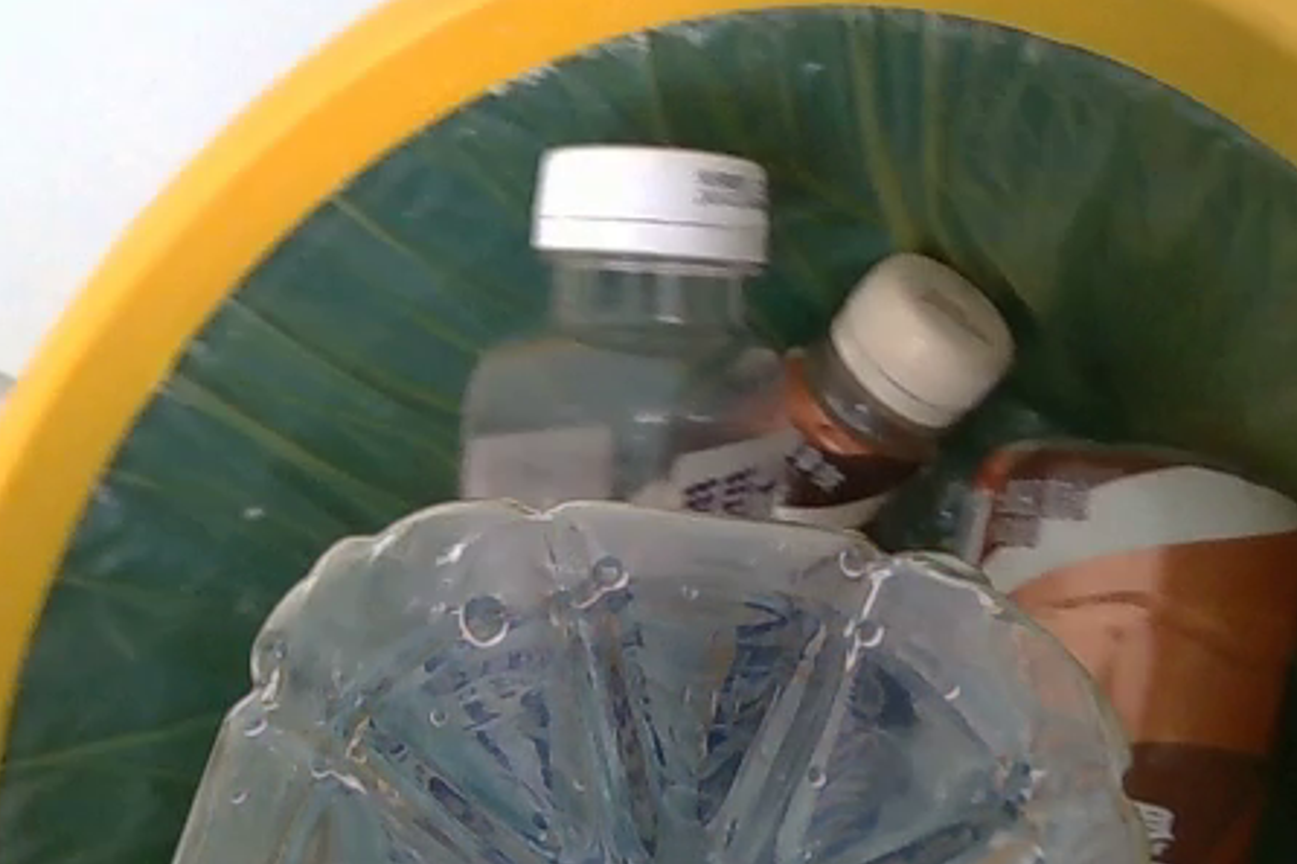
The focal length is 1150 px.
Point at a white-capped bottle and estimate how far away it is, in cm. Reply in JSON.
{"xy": [914, 353], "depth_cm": 21.4}
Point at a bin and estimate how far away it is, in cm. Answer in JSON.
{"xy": [1257, 196], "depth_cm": 14.6}
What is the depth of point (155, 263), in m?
0.222
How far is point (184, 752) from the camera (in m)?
0.247
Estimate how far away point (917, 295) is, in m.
0.216
